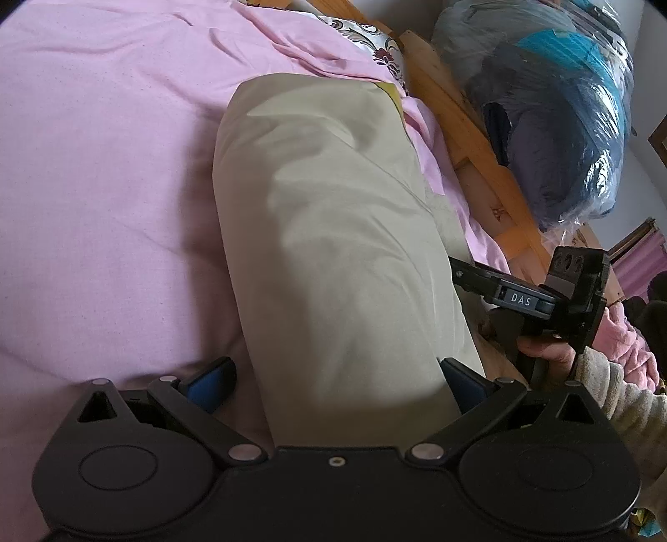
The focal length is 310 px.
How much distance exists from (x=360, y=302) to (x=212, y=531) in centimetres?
9.5

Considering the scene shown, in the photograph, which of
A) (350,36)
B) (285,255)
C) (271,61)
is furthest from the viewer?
(350,36)

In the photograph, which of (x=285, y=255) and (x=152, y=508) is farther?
(x=285, y=255)

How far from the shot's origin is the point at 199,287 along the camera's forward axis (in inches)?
5.69

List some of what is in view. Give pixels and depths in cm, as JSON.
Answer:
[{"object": "pink bedsheet", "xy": [104, 167], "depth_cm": 12.4}]

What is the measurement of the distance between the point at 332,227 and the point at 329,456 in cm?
9.6

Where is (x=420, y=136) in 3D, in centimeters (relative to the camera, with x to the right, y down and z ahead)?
(12.3, -23.7, 44.5)

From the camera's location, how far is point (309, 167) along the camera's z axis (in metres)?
0.146

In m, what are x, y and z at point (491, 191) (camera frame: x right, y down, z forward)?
(0.264, -0.170, 0.498)

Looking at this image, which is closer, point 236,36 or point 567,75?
point 236,36

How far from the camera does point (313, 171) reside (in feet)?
0.478

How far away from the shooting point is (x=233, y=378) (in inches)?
5.22

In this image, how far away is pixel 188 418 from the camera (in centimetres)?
7.1

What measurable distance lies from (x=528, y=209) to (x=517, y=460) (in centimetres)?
50.3

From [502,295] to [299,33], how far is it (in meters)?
0.392

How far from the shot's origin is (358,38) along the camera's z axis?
394 mm

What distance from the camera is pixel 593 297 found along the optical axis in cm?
20.9

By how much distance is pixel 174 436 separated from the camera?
6.0 centimetres
